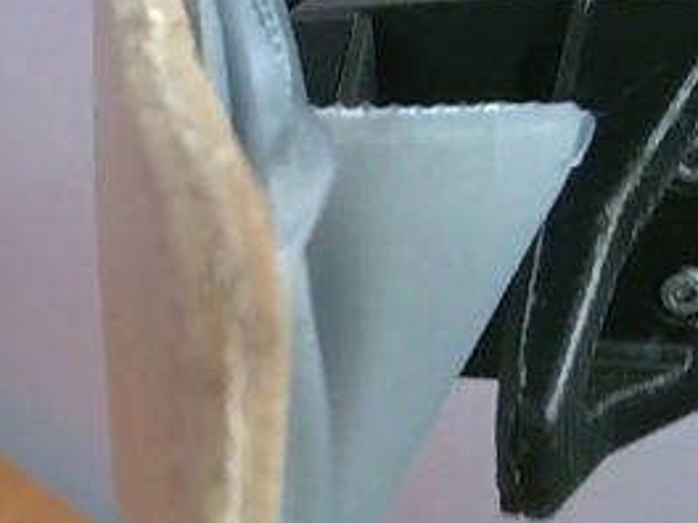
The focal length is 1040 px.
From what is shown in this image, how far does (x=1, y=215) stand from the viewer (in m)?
0.899

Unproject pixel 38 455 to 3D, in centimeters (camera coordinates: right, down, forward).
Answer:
(-28.3, 17.7, 91.1)

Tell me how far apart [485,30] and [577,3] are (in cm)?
1.5

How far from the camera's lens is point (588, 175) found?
13.3 cm

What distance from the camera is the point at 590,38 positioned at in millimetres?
150

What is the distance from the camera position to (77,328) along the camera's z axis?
892 mm

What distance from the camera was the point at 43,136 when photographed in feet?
2.898

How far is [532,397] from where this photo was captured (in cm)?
11.2

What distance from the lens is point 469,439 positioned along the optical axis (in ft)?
2.701

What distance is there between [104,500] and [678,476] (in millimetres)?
477

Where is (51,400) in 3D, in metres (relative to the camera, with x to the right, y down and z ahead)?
(-0.268, 0.125, 0.903)

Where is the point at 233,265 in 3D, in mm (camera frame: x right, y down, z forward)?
(-8, 0, 69)

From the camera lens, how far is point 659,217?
15.8cm

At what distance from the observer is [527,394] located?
0.369ft
